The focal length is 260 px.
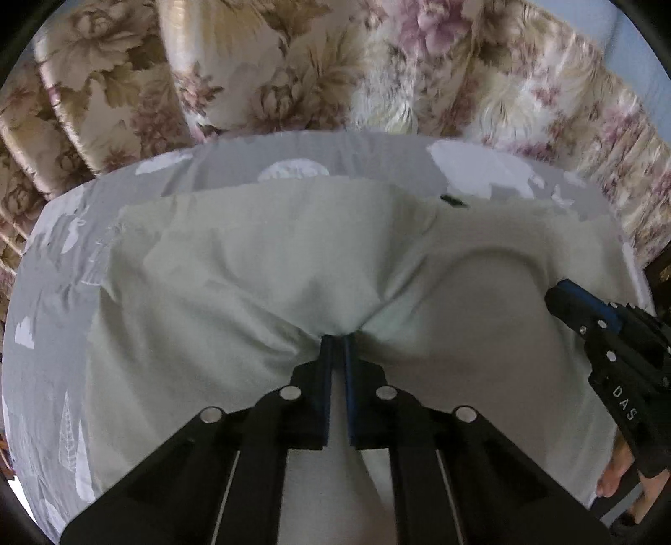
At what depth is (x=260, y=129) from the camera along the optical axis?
0.839 feet

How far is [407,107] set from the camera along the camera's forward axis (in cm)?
27.9

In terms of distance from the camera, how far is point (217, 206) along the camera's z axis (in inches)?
5.45

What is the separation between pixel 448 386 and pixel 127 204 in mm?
305

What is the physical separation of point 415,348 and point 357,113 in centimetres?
34.6

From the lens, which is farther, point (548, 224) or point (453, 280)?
point (548, 224)

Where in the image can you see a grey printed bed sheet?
[45,301]

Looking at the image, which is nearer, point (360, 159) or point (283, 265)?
point (283, 265)

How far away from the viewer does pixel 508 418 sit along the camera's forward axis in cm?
11.2

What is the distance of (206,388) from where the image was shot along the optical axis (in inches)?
4.57

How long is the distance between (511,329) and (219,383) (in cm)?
17.7

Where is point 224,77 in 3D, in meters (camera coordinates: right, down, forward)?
(-0.106, -0.189, 0.175)

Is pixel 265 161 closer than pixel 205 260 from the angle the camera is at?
No

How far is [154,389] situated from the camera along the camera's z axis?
0.359 ft

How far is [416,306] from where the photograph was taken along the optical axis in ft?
0.443

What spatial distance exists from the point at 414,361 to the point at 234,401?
97 millimetres

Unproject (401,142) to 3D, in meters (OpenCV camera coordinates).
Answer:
(0.069, -0.138, 0.237)

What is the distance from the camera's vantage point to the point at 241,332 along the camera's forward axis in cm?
12.7
